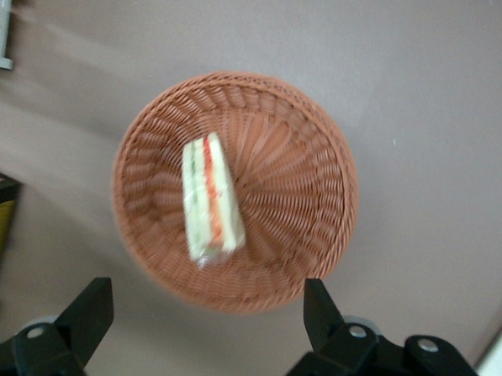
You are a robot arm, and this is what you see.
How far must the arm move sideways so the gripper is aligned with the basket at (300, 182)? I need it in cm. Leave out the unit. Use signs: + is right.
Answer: 9.6
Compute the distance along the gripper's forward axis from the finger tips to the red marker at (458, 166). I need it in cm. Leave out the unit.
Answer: Not in view.
